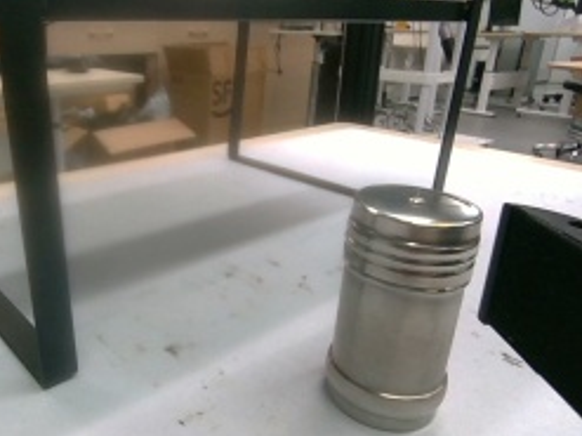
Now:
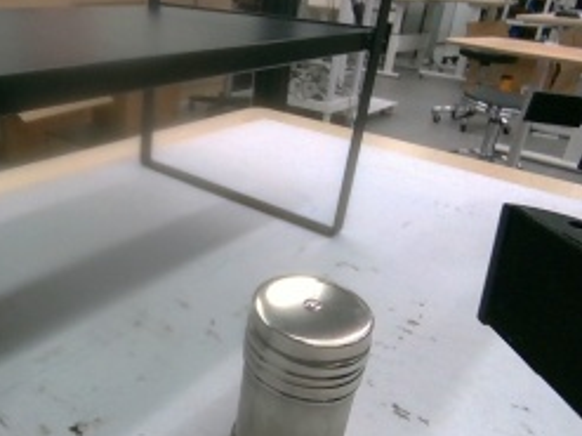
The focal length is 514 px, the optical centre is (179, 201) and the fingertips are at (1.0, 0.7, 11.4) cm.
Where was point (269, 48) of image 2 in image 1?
[362, 1]
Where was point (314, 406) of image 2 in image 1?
[420, 297]
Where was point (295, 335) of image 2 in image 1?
[401, 217]
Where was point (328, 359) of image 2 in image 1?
[435, 240]
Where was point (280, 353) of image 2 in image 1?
[386, 238]
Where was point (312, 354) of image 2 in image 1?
[418, 234]
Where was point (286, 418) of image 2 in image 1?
[389, 312]
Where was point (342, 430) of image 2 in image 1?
[449, 337]
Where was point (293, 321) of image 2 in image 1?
[398, 208]
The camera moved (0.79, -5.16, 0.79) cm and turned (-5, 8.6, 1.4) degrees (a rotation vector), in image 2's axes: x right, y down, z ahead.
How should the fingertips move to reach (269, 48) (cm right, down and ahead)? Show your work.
Same point in image 1: (362, 1)
Lens distortion: small
Without the rotation = (362, 1) rotated by (5, -8.6, -1.4) degrees = (279, -47)
Disparity in y = -47 − 48 = -95 px
Pixels from centre = -47 − 201 = -248 px
Depth = (focal length × move down − pixels from centre × move ahead) ÷ disparity = (514 × (-5.16) − (-248) × 0.79) ÷ (-95) = (-2652.24 − (-195.92)) ÷ (-95) = -2456.32 ÷ (-95) = 25.9 cm
Right of the camera = (x − centre x) × depth ÷ focal length = (269 − 179) × 25.9 ÷ 514 = 4.5 cm
Down from the camera = (y − centre y) × depth ÷ focal length = (48 − 201) × 25.9 ÷ 514 = -7.7 cm
Offset = (right, down, depth) − fingertips = (4.5, -7.7, 25.9) − (1.0, 0.7, 11.4) = (3.5, -8.4, 14.5) cm
If I closed now, would that point be between the fingertips? no
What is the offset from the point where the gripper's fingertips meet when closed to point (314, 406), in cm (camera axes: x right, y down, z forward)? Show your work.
Same point in image 1: (420, 297)
Lens distortion: small
Without the rotation = (420, 297) rotated by (5, -8.6, -1.4) degrees = (331, 243)
Disparity in y = 243 − 406 = -163 px
Pixels from centre = 243 − 201 = 42 px
Depth = (focal length × move down − pixels from centre × move ahead) ÷ disparity = (514 × (-5.16) − 42 × 0.79) ÷ (-163) = (-2652.24 − 33.18) ÷ (-163) = -2685.42 ÷ (-163) = 16.5 cm
Right of the camera = (x − centre x) × depth ÷ focal length = (314 − 179) × 16.5 ÷ 514 = 4.3 cm
Down from the camera = (y − centre y) × depth ÷ focal length = (406 − 201) × 16.5 ÷ 514 = 6.6 cm
Offset = (right, down, depth) − fingertips = (4.3, 6.6, 16.5) − (1.0, 0.7, 11.4) = (3.3, 5.9, 5.1) cm
If I closed now, would that point be between the fingertips? no
